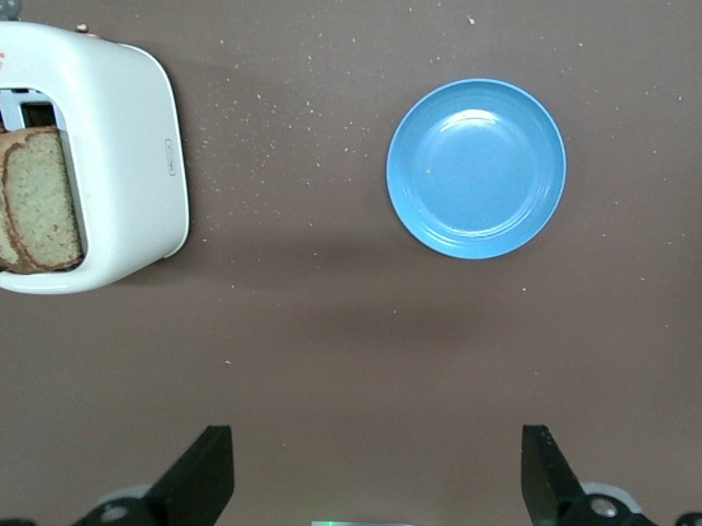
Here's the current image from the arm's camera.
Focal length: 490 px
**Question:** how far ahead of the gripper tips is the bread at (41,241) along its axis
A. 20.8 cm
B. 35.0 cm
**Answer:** A

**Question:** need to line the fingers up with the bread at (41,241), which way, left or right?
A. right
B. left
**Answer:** B

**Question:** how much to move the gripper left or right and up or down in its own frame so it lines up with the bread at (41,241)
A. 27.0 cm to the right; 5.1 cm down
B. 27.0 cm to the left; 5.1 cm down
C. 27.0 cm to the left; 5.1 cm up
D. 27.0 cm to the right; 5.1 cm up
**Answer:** C

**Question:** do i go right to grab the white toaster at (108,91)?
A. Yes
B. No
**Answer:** B

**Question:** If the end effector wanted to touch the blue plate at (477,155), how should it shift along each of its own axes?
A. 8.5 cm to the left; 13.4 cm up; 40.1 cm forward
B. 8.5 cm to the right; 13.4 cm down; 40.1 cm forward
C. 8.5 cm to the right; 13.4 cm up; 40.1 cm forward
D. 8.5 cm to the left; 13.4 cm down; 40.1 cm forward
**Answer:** C

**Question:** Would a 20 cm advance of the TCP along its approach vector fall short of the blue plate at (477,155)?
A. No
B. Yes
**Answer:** B

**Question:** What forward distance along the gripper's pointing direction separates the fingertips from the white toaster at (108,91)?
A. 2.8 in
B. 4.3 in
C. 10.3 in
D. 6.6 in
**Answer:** C

